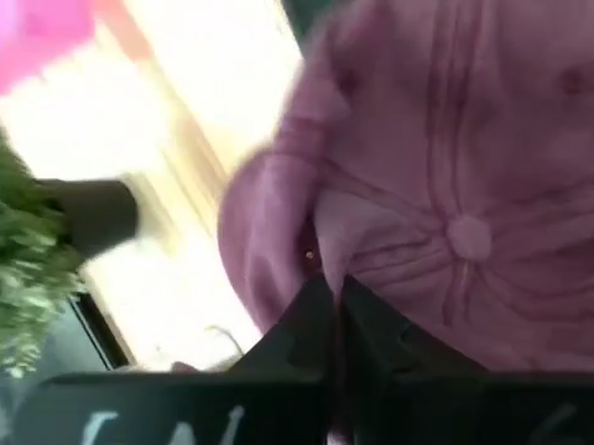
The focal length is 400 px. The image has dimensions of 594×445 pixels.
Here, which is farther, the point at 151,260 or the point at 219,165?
the point at 151,260

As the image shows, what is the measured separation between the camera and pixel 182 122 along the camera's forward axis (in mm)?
335

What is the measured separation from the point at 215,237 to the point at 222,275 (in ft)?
0.111

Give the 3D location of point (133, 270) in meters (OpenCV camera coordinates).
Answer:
(-0.172, 0.050, 0.419)

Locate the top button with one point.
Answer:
(469, 235)

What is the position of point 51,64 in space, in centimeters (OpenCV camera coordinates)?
(-25.3, -16.2, 40.9)

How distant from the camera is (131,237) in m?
0.400

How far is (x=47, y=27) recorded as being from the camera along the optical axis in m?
0.329

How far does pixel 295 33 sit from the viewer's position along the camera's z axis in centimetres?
26.5

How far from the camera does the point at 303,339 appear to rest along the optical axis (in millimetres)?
69

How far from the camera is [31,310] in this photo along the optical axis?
0.863 feet

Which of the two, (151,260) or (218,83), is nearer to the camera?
(218,83)

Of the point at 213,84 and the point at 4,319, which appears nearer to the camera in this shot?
the point at 4,319

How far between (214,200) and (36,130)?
267 mm

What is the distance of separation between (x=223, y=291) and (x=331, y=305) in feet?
0.933

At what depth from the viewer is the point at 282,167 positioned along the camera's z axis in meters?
0.110

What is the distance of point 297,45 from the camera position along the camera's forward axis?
26.7 cm

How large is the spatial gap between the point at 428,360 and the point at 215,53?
294 millimetres
